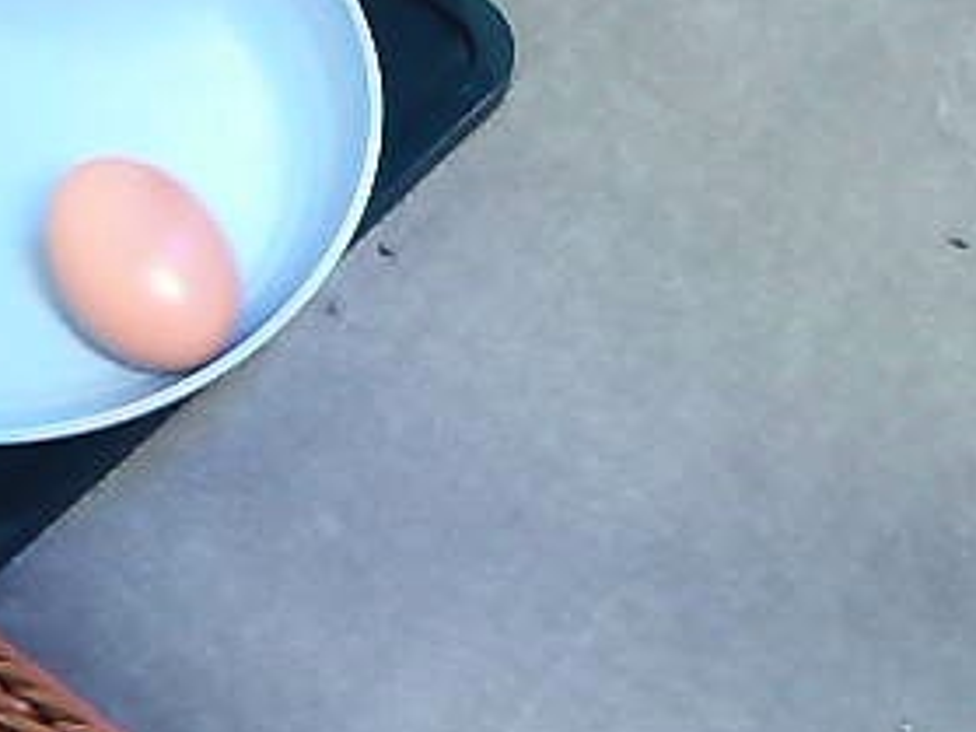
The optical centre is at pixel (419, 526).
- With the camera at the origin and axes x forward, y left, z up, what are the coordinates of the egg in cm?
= (40.5, 7.0, 6.4)
